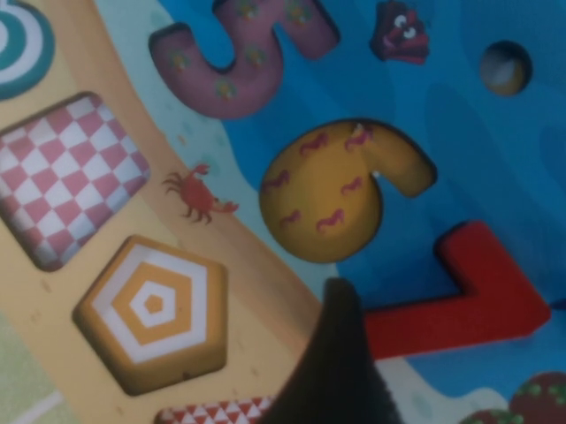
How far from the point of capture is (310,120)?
0.13 metres

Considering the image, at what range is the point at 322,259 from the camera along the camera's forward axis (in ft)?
0.43

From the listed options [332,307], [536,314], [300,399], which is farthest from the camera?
[536,314]

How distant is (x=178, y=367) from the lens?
0.422 ft

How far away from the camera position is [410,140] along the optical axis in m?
0.13

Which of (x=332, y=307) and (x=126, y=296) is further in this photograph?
(x=126, y=296)

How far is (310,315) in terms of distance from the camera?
130 millimetres

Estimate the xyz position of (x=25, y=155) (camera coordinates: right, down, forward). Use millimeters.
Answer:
(-60, -15, 130)

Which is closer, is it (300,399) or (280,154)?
(300,399)

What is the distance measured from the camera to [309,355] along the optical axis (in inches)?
3.24

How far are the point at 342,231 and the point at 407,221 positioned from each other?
0.053ft

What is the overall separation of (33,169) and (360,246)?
81 millimetres

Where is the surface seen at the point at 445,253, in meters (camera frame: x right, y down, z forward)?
(0.041, 0.009, 0.129)

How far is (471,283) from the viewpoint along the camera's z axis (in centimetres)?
12.8

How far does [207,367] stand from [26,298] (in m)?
0.05

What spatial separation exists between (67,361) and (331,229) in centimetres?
7.1

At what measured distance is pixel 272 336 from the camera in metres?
0.13
